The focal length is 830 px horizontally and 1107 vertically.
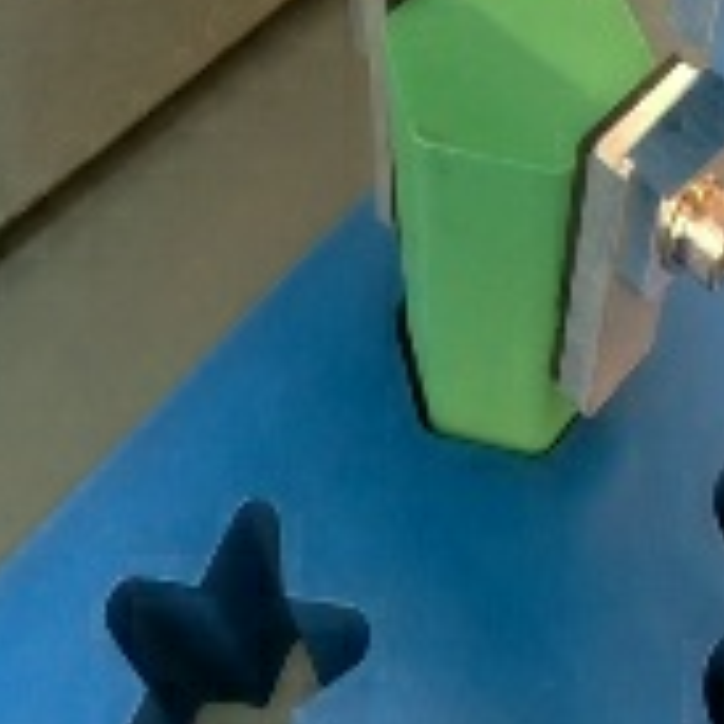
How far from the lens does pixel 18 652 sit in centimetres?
14.8

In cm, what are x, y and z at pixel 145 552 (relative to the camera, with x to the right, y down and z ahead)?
(-3.9, 2.6, 15.4)

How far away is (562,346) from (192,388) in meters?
0.076

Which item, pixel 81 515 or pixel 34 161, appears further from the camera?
pixel 34 161

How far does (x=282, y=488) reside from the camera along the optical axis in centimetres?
15.7

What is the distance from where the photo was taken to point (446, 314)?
135mm

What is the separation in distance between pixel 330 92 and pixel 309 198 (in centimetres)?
3.6

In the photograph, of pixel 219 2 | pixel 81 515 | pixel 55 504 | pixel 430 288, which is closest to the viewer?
pixel 430 288

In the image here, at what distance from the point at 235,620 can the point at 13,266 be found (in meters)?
0.141

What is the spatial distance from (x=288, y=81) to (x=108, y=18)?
5.6 cm

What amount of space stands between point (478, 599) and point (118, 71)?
0.191m

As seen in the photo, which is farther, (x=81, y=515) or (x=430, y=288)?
(x=81, y=515)

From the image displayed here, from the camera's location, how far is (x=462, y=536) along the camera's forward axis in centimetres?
14.6

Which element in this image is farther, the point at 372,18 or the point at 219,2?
the point at 219,2

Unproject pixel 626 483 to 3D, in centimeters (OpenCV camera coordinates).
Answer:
(4.9, 1.7, 14.7)

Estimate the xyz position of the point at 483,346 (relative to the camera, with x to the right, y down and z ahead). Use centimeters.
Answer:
(2.0, -0.2, 13.7)

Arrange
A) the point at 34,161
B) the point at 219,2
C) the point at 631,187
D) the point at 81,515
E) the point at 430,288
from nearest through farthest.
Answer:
the point at 631,187 < the point at 430,288 < the point at 81,515 < the point at 34,161 < the point at 219,2

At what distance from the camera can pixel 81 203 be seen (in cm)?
27.0

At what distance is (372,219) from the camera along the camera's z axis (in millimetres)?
189

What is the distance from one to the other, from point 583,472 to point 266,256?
0.128m

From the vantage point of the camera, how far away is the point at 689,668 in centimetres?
12.9

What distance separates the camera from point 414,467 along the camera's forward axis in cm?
15.4

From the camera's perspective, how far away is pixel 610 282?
11.8cm
